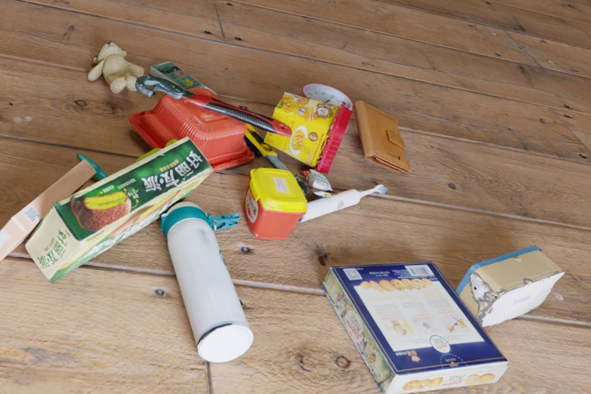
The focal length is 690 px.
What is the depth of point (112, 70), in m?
1.212
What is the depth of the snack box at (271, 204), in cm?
102.2
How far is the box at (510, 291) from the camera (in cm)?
100.8
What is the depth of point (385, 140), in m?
1.275
